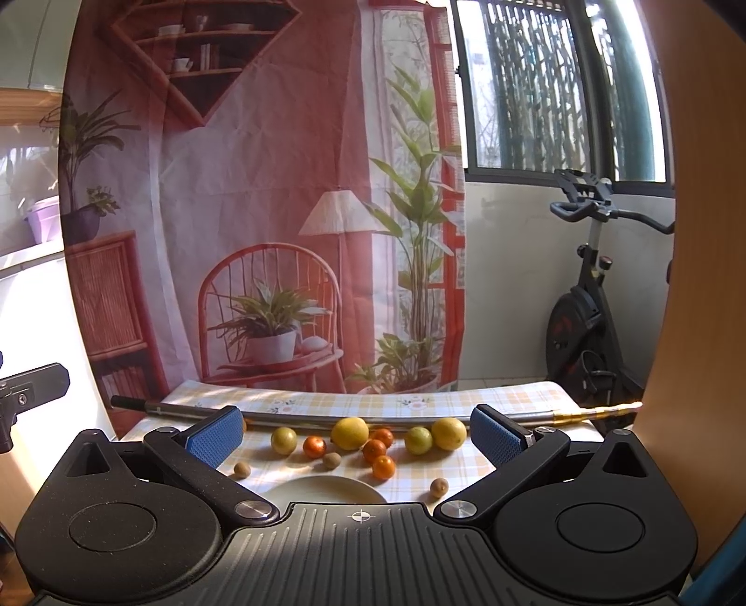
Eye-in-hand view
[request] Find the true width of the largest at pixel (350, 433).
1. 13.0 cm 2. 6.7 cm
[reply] 2.
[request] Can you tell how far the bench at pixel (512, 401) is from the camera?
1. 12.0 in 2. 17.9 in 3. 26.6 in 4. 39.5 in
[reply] 3.
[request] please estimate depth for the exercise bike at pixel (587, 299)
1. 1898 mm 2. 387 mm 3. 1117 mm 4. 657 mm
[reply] 3.
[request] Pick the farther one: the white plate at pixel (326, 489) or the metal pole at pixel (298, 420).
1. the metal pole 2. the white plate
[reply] 1.
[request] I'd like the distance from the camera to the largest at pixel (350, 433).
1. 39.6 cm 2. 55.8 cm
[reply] 2.
